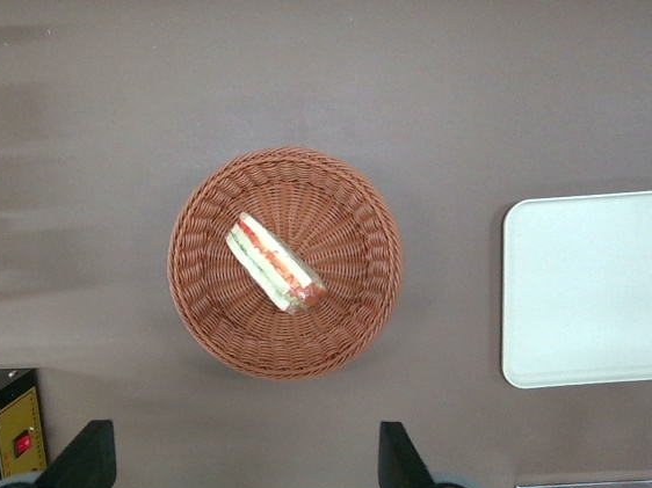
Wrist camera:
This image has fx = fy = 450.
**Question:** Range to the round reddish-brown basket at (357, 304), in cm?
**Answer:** 60

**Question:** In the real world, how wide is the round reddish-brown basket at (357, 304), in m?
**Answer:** 0.29

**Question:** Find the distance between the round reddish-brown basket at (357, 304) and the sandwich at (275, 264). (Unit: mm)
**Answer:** 150

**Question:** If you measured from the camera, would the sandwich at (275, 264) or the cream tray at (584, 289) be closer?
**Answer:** sandwich

